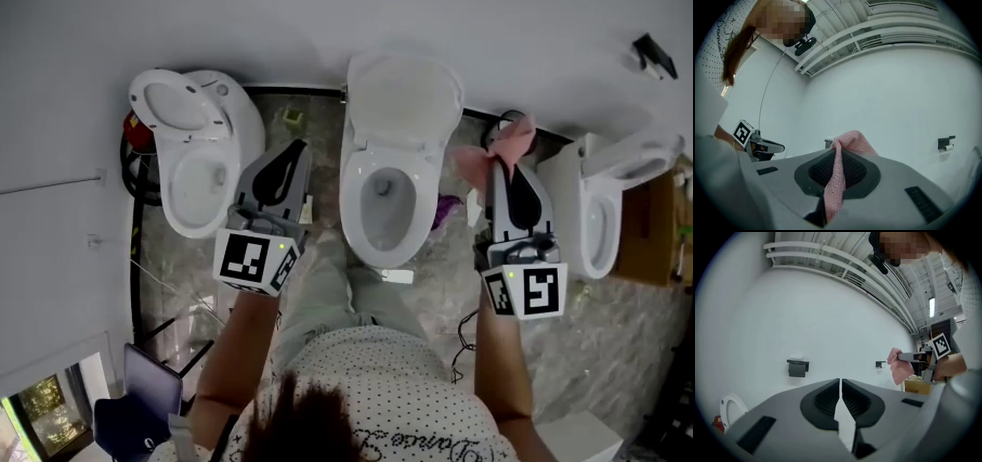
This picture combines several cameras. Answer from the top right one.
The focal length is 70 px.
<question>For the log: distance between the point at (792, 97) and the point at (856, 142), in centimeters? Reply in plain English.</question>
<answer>It comes to 170.0 cm.</answer>
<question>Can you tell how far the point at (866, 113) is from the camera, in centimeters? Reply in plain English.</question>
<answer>67.7 cm, roughly.</answer>
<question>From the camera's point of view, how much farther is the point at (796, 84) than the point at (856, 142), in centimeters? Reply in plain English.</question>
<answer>About 130.7 cm further away.</answer>
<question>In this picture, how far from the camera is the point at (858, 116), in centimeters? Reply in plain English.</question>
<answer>I'd say 71.3 cm.</answer>
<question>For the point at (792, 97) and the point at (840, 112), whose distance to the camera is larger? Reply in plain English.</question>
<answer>The point at (792, 97) is further away.</answer>
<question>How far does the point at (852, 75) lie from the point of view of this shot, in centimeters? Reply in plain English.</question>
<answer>About 94.9 cm.</answer>
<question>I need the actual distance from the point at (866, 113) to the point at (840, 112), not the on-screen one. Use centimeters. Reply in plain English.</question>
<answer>I'd say 31.2 cm.</answer>
